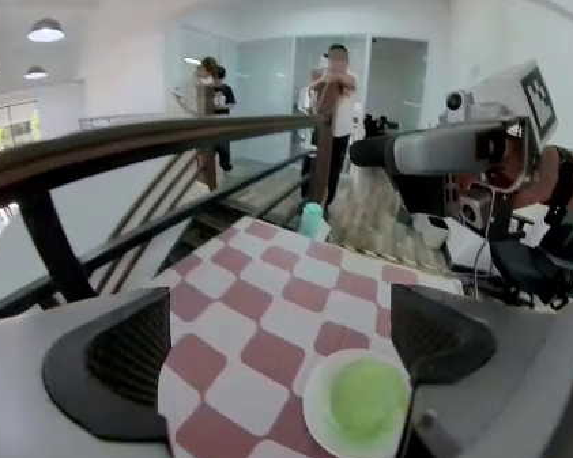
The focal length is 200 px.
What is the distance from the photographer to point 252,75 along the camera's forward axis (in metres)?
3.297

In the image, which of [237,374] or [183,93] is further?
[183,93]

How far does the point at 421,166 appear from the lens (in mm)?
99

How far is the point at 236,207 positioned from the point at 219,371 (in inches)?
82.49

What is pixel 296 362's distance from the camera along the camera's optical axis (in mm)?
295

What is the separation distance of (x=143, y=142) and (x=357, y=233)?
2.051 metres

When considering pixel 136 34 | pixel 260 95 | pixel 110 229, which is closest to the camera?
pixel 110 229

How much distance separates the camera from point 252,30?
108.31 inches

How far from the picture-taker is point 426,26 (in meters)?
1.745

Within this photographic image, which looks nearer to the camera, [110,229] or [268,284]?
[268,284]

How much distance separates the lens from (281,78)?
3.130m

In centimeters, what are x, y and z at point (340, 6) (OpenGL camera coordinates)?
(90.7, 346.6, -202.5)

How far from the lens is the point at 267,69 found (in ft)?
10.277

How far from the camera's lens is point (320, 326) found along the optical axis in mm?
349

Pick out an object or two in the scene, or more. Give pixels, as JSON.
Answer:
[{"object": "vegetable", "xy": [366, 397]}, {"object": "dish", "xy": [325, 430]}]

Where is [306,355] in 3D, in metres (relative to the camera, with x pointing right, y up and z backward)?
(0.032, -0.199, -0.305)

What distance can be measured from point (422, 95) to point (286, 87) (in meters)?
2.348

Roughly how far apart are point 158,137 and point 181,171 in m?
1.947
